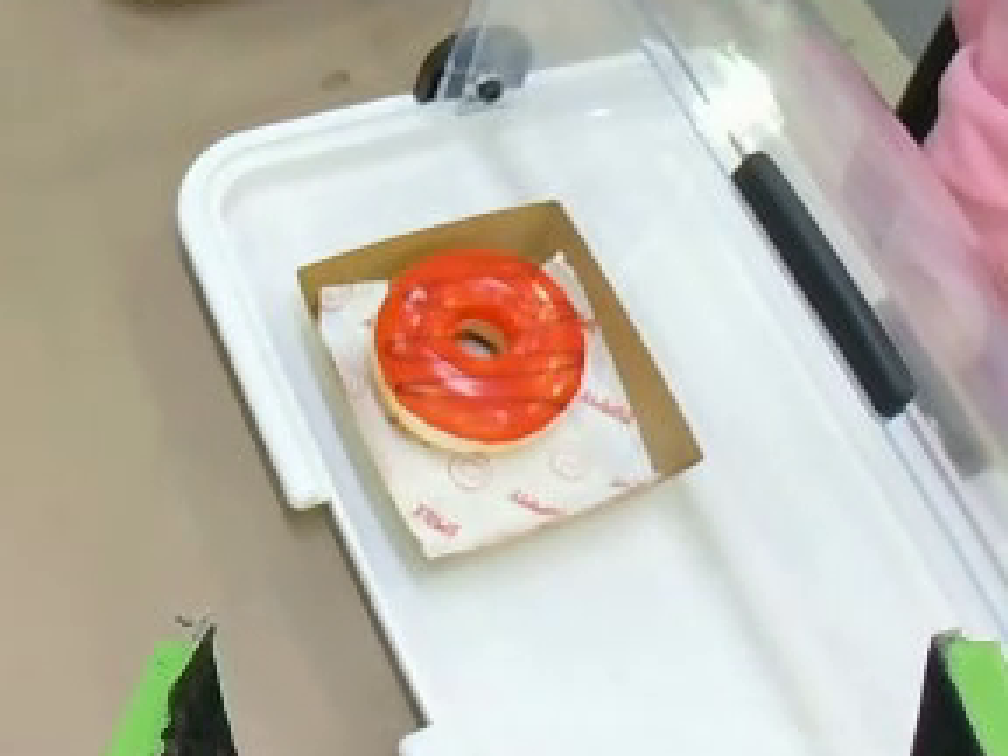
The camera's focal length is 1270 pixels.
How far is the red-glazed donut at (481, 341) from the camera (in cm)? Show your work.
True size ≈ 8.6 cm
Edge pixels: (376, 350), (582, 350)
Size in pixels = 582 − 376 = 206 px
Depth = focal length × true size ÷ size in pixels = 1270 × 8.6 ÷ 206 = 53.0 cm
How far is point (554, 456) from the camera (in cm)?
53.4
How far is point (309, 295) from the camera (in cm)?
53.1
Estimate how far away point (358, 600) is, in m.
0.491
